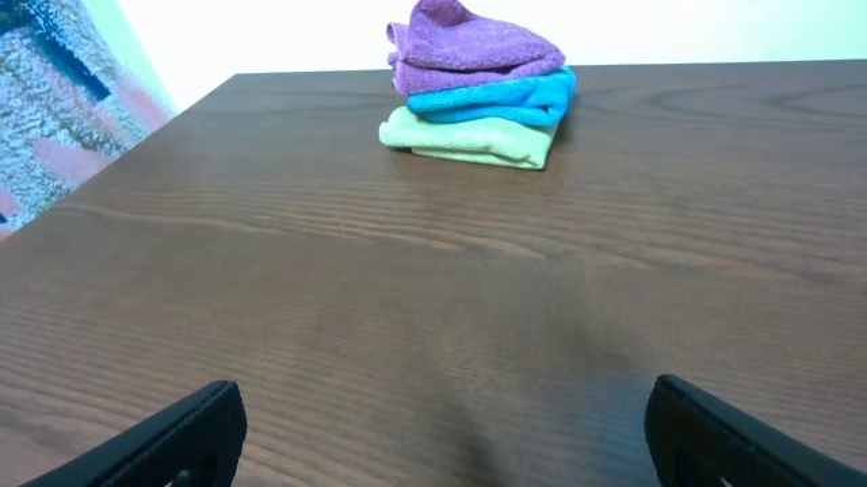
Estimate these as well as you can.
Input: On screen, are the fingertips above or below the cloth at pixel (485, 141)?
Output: below
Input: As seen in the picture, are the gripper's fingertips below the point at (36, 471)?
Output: no
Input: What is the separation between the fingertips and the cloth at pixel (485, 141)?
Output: roughly 31.8 centimeters
